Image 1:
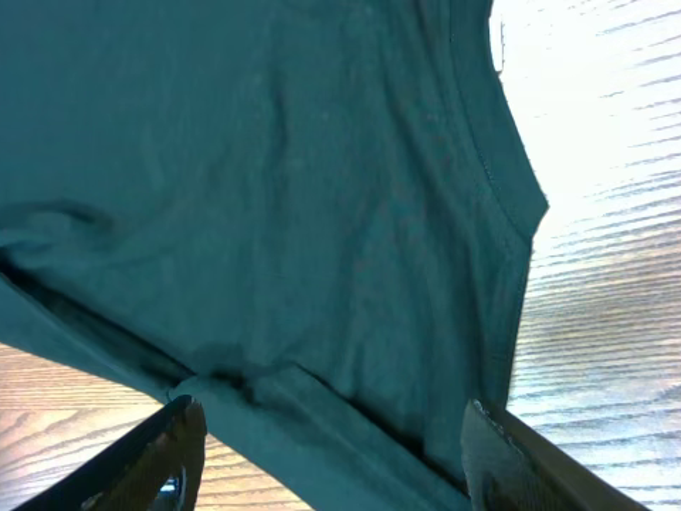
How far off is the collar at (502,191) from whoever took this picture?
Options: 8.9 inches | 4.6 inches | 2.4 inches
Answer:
8.9 inches
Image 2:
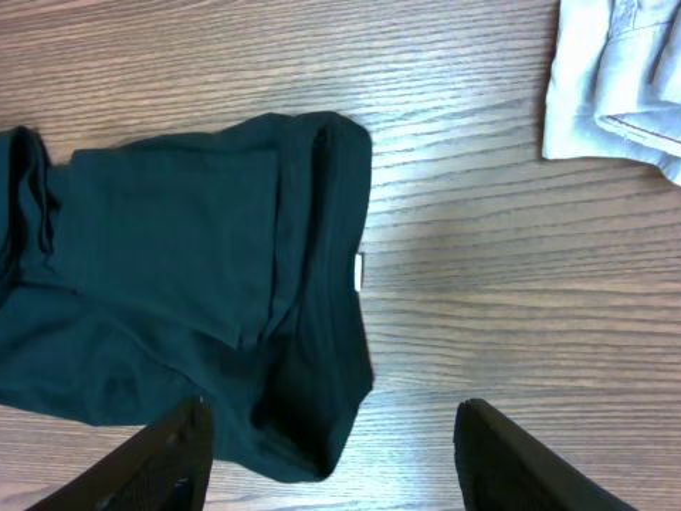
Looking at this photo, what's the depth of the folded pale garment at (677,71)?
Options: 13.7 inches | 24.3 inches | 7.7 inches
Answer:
7.7 inches
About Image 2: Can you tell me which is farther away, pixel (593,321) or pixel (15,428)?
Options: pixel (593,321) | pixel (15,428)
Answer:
pixel (15,428)
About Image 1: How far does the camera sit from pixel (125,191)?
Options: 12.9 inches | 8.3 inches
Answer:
12.9 inches
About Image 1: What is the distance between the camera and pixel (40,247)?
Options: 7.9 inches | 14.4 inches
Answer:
14.4 inches
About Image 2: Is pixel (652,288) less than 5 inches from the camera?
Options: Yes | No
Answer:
No
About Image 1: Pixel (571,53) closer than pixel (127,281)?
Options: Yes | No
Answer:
Yes
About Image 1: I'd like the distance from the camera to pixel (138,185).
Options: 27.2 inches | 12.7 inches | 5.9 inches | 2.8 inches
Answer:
12.7 inches
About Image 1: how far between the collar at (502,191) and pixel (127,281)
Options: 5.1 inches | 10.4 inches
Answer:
10.4 inches
